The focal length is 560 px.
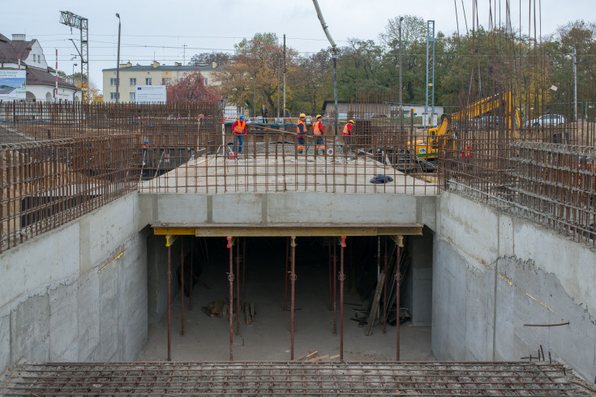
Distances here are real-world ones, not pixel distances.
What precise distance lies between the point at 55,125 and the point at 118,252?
15.1 meters

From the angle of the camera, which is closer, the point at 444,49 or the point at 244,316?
the point at 244,316

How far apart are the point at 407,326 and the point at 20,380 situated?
9329mm

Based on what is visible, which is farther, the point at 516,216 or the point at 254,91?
the point at 254,91

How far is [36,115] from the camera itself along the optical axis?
80.0 ft

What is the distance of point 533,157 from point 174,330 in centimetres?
932

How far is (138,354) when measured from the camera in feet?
39.8

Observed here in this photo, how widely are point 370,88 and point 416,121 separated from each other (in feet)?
24.5

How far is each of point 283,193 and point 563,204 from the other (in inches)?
250

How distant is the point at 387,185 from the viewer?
45.4ft

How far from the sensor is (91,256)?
9.37 metres

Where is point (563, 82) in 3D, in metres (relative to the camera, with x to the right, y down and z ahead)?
(12.61, -5.53, 26.55)

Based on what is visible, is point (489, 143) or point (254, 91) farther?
point (254, 91)

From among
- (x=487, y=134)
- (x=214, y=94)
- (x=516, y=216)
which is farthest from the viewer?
(x=214, y=94)

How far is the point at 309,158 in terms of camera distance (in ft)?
67.4

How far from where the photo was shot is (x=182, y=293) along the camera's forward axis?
41.1 feet

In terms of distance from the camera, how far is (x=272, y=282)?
17172 mm

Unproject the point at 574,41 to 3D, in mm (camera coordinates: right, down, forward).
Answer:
(16826, -9548, 33969)

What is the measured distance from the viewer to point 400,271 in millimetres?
14281

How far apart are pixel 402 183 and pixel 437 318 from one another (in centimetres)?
407

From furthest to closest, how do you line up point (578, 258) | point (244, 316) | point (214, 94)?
point (214, 94)
point (244, 316)
point (578, 258)

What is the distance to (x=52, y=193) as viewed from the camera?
8.16 m

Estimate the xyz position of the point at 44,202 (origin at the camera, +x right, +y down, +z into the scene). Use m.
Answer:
(-3.64, 0.06, 8.00)
